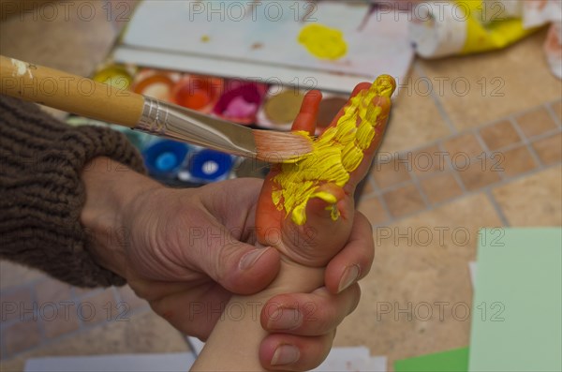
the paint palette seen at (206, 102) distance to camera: 62.5 centimetres
